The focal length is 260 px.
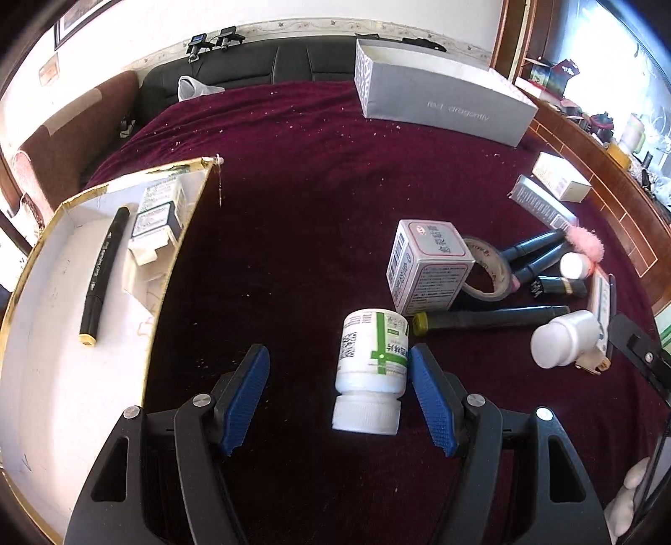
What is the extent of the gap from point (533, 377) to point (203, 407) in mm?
189

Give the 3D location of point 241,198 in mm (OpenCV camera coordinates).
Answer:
(-83, -75, 206)

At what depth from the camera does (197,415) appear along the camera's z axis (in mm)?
64

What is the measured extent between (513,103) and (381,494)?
47.9 cm

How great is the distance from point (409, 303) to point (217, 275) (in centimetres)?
12.4

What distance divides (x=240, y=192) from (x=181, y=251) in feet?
0.352

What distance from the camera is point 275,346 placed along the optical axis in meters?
0.138

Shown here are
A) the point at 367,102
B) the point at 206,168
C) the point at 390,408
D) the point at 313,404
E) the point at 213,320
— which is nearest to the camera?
the point at 390,408

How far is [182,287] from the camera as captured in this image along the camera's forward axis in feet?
0.451

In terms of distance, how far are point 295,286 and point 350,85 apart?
477mm

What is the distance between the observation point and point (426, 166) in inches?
9.91

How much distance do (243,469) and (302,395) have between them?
53mm

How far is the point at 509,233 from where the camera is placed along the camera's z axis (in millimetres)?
204

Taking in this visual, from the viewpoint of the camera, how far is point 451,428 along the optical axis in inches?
2.54

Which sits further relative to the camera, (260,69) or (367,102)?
(260,69)

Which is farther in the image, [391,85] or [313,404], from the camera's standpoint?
[391,85]

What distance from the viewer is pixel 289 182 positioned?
0.220 m

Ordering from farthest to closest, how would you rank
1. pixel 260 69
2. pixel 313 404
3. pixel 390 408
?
1. pixel 260 69
2. pixel 313 404
3. pixel 390 408

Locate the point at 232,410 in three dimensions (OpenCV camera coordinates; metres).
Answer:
(-0.034, 0.041, 0.072)

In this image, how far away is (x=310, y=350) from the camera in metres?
0.138

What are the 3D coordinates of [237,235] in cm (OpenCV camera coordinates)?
(-7.4, -3.7, 18.2)

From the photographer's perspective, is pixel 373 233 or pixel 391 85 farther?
pixel 391 85

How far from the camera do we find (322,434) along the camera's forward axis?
11.4cm
